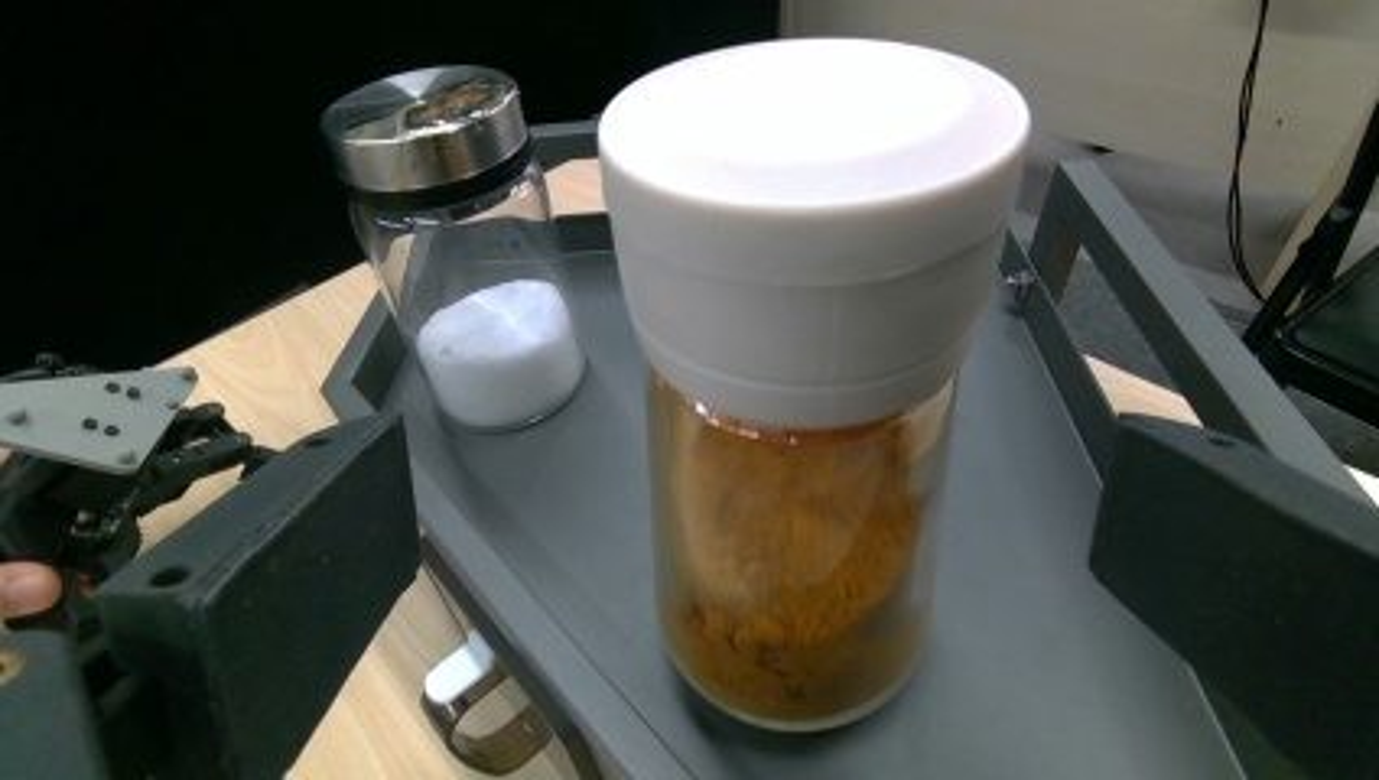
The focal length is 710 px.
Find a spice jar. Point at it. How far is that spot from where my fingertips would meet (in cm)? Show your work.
Where the fingertips would meet: pixel (744, 430), depth: about 11.2 cm
Spice jar: pixel (427, 138), depth: about 18.4 cm
Forward = object depth - fingertip depth = 18.4 - 11.2 = 7.2 cm
Right of the fingertips: about -7.7 cm
Down from the fingertips: about -7.2 cm
Total distance = sqrt(forward^2 + right^2 + down^2) = sqrt(7.2^2 + (-7.7)^2 + (-7.2)^2) = 12.8 cm
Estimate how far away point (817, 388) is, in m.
0.097
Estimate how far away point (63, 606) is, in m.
0.277
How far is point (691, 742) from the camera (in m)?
0.171
